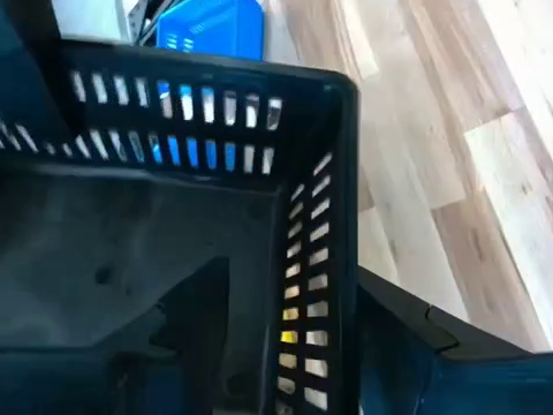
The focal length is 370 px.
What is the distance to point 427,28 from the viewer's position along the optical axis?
0.325 meters

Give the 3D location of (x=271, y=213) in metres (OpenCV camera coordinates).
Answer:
(-0.003, 0.003, 0.180)

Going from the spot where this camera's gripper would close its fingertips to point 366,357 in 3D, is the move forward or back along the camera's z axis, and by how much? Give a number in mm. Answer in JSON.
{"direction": "back", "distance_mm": 27}

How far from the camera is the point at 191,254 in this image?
0.558 feet

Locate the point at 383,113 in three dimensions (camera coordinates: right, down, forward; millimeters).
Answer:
(96, -86, 347)

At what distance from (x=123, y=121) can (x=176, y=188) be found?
0.146 feet

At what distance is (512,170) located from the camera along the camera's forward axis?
0.282 m

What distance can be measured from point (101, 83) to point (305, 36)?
32.7 cm

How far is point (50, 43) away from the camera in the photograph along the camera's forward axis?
10.9 cm

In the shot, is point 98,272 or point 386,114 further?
point 386,114

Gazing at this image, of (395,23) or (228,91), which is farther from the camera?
(395,23)

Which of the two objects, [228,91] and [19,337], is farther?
[19,337]

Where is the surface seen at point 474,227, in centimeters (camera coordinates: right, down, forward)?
(15.2, 1.6, 29.6)

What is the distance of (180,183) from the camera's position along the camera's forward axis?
0.179 m

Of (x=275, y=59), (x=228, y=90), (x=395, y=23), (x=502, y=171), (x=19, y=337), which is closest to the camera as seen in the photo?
(x=228, y=90)

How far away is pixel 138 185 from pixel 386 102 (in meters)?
0.251

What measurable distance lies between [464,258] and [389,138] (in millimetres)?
119

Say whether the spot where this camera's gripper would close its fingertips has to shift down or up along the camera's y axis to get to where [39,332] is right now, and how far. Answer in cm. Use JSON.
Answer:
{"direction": "down", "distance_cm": 3.4}

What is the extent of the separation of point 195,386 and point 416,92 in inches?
12.78

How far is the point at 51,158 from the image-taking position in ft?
0.558

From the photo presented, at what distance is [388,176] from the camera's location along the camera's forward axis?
1.120 feet

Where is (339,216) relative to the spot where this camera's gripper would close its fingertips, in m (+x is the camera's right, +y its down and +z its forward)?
(0.014, -0.018, -0.005)

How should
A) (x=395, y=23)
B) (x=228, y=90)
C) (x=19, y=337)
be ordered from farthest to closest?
(x=395, y=23)
(x=19, y=337)
(x=228, y=90)

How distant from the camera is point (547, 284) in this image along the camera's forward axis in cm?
26.6

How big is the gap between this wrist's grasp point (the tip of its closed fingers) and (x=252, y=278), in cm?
6.2

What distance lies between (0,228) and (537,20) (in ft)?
1.189

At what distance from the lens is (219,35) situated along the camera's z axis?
48.8 cm
